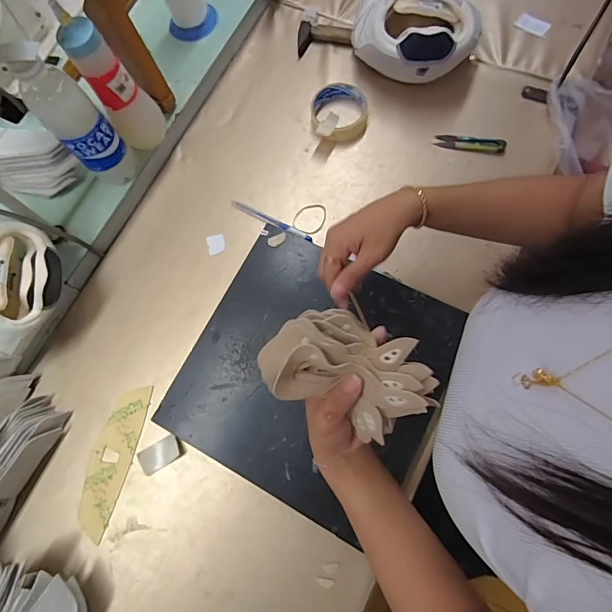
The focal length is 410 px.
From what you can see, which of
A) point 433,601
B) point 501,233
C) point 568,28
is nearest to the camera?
point 433,601

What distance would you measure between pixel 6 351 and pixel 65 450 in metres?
0.149

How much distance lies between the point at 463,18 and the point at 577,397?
0.561 metres

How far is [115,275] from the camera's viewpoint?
604 millimetres

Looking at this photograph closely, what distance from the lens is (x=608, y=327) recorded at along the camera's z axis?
0.772ft

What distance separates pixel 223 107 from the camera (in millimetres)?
653

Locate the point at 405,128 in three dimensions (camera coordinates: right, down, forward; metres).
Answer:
(0.149, -0.266, 0.618)

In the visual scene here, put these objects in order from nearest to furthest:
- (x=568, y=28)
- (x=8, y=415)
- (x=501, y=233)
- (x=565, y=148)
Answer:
(x=501, y=233) < (x=8, y=415) < (x=565, y=148) < (x=568, y=28)

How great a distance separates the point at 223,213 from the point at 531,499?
0.517 m

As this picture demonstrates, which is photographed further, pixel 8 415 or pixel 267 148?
pixel 267 148

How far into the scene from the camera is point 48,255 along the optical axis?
50.6 centimetres

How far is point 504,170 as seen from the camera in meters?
0.586

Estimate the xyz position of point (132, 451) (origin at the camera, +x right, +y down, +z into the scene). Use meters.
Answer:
(-0.223, 0.187, 0.529)

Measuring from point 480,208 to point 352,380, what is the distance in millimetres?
238

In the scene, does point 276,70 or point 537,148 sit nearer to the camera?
point 537,148

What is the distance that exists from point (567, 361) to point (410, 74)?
19.98 inches

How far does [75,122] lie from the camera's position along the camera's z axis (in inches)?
19.55

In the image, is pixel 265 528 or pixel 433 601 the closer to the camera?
pixel 433 601

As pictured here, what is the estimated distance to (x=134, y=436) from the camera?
53.4cm

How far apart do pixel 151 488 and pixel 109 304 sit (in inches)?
10.20

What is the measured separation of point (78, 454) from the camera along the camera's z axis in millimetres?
537

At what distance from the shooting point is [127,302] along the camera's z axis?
1.929ft

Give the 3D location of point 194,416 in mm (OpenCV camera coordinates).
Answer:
(-138, 137, 509)
